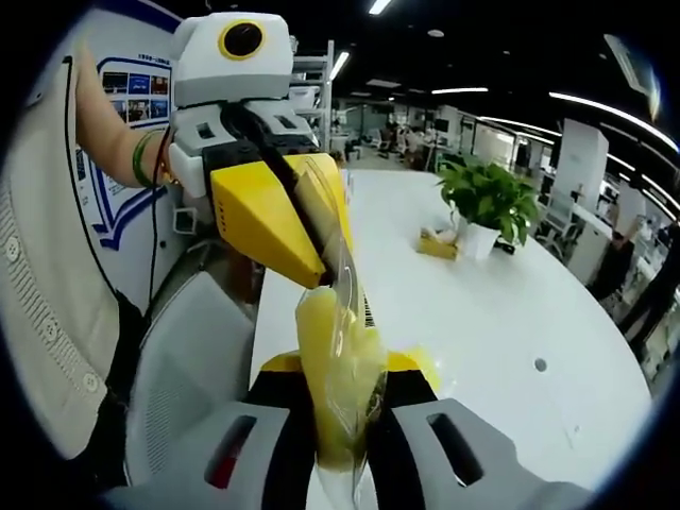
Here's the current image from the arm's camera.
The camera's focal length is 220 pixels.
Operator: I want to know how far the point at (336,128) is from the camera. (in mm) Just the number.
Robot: 5497
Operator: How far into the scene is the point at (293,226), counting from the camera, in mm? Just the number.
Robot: 65
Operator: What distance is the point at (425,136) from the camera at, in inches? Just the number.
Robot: 191.0
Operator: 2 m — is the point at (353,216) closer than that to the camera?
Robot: Yes
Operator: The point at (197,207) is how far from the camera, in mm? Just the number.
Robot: 1550
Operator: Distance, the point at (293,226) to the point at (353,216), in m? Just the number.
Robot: 0.869
